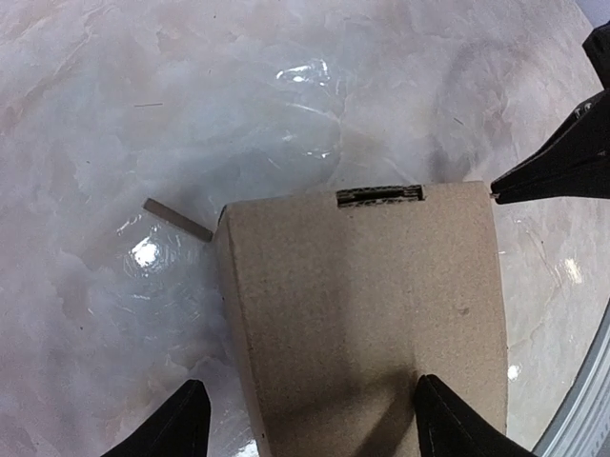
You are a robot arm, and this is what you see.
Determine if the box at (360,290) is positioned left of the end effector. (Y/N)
N

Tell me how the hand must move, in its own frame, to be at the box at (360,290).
right by 0.5 in / up by 1.2 in / forward by 0.5 in

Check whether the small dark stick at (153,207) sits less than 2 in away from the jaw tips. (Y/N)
N

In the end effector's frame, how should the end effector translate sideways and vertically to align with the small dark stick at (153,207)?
left by 2.5 in / up by 1.5 in

